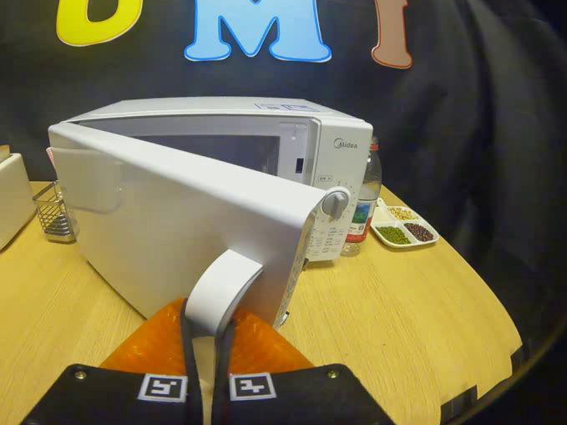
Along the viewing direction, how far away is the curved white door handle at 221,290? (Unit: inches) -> 5
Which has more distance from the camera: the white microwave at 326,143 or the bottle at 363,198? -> bottle
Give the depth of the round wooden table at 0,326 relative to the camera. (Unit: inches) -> 7
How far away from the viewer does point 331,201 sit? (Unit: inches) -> 14
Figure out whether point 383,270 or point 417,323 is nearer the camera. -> point 417,323
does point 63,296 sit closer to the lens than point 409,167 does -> Yes.
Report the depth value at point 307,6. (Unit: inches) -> 19
